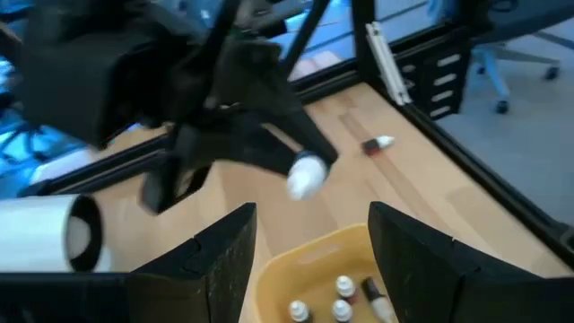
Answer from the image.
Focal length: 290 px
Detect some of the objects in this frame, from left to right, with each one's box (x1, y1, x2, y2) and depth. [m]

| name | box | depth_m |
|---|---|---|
| yellow plastic bin | [254, 224, 386, 323] | 0.309 |
| black white bottle | [361, 277, 394, 323] | 0.290 |

